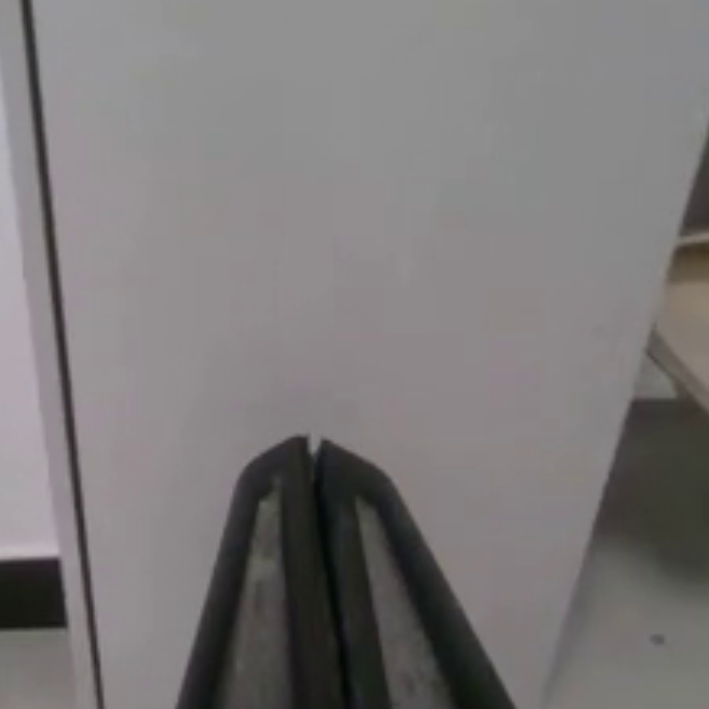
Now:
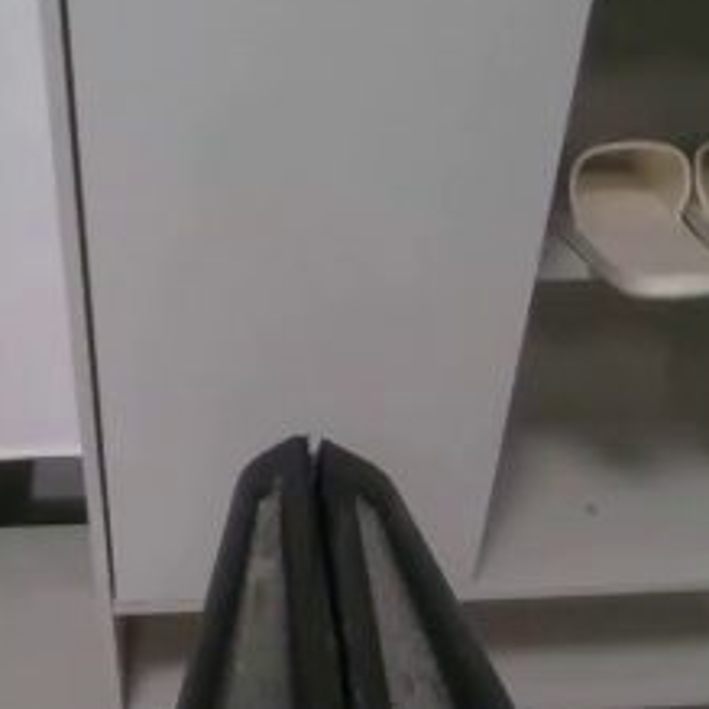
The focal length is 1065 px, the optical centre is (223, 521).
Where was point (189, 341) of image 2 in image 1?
[196, 497]
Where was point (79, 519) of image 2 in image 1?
[69, 624]
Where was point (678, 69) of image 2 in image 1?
out of view
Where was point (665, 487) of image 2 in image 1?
out of view
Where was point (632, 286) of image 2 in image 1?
out of view
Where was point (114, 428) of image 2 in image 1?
[105, 595]
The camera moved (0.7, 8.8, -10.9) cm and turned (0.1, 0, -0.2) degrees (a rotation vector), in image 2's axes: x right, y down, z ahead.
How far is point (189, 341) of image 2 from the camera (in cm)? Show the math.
In image 1: (196, 497)
Lens distortion: small
Corrected for the turn = (196, 497) rotated by (-0.1, 0, 0.2) degrees = (196, 499)
Disparity in y = 499 - 341 = 158 px
Pixels from centre = 499 - 521 = -22 px
Depth = (focal length · move down - pixels from centre · move ahead) / disparity = (1065 · 8.8 - (-22) · (-10.9)) / 158 = (9372 - 239.8) / 158 = 9132.2 / 158 = 57.8 cm
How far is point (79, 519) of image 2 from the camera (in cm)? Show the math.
In image 1: (69, 624)
Lens distortion: small
Corrected for the turn = (69, 624) rotated by (-0.1, 0, 0.2) degrees = (69, 625)
Disparity in y = 625 - 519 = 106 px
Pixels from centre = 625 - 521 = 104 px
Depth = (focal length · move down - pixels from centre · move ahead) / disparity = (1065 · 8.8 - 104 · (-10.9)) / 106 = (9372 - (-1133.6)) / 106 = 10505.6 / 106 = 99.1 cm
